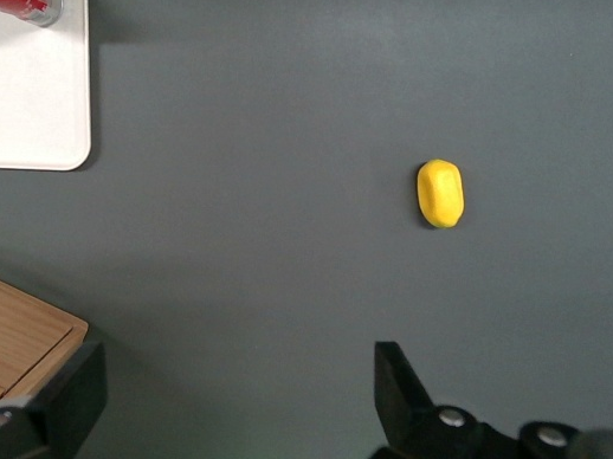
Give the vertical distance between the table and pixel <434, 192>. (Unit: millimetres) 41 mm
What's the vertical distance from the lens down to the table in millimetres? 562 mm
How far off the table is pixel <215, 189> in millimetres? 0 mm
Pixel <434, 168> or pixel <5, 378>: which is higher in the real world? Pixel <5, 378>
